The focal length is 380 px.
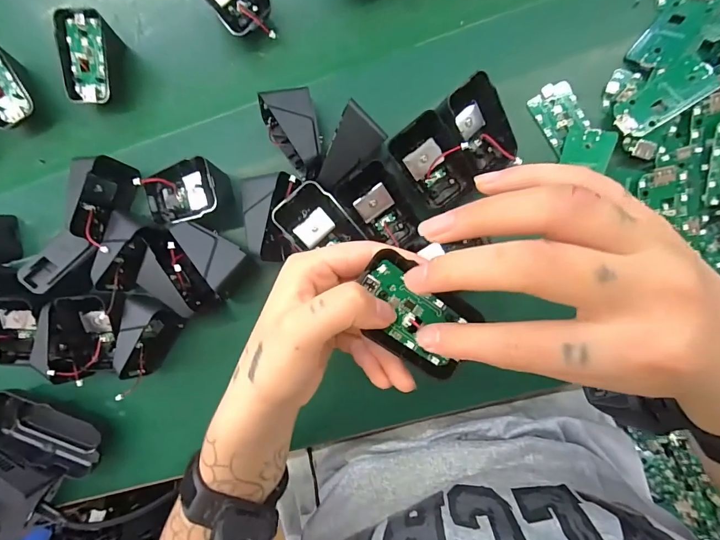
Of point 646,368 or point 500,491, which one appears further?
point 500,491

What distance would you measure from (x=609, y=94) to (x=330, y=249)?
25.5cm

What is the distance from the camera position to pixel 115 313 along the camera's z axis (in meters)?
0.30

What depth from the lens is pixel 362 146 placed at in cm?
28.7

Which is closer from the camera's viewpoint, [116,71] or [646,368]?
[646,368]

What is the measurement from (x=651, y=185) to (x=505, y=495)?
24.6 centimetres

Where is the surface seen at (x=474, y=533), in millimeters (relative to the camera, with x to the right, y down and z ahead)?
(67, 155, 223)

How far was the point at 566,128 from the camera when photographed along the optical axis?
311 millimetres

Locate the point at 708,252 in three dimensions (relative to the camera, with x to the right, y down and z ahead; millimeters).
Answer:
(263, -12, 310)

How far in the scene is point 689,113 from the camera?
297 millimetres

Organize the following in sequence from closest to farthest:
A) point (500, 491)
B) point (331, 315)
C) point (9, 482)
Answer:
point (331, 315), point (500, 491), point (9, 482)

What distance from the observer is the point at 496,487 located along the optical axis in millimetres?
257

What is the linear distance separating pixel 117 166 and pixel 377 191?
216 mm

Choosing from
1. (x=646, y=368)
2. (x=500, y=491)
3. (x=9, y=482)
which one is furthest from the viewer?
(x=9, y=482)

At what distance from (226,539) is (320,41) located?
1.251 ft

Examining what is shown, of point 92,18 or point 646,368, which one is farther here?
point 92,18

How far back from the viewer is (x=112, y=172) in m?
0.30

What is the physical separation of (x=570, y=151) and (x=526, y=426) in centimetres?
22.3

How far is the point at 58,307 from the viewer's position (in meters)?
0.29

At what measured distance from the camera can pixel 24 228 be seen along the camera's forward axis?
1.085ft

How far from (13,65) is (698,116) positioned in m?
0.56

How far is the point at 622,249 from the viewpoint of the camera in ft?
0.46

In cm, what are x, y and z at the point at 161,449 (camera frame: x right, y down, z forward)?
(-19.0, 17.2, 34.4)
